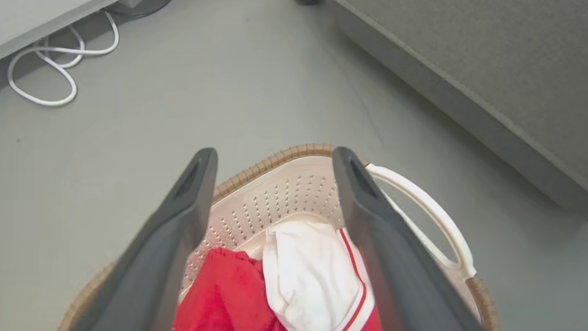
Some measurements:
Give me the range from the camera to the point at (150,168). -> I'd estimate 43.7 centimeters.
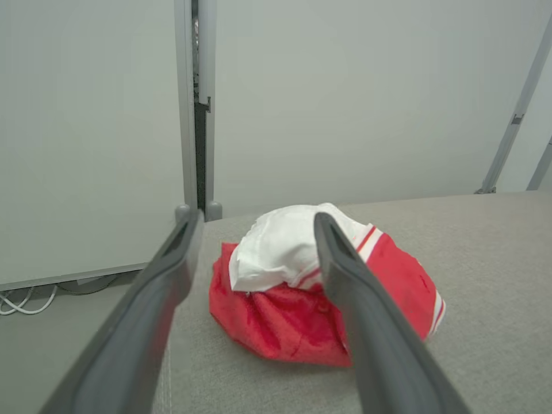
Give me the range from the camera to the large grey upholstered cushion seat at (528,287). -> I'd estimate 31.7 centimeters.
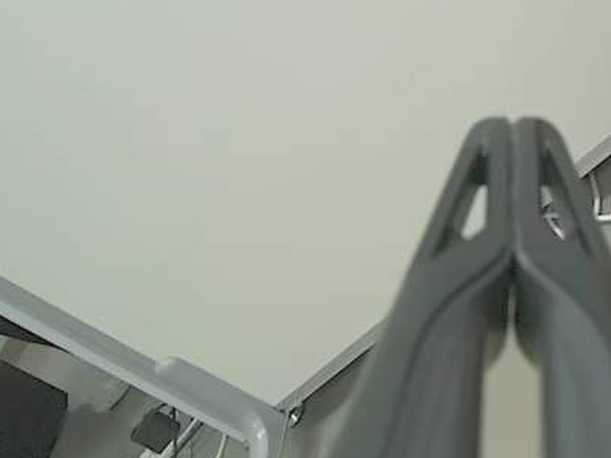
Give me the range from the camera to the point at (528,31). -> I'd estimate 74.1 centimeters.
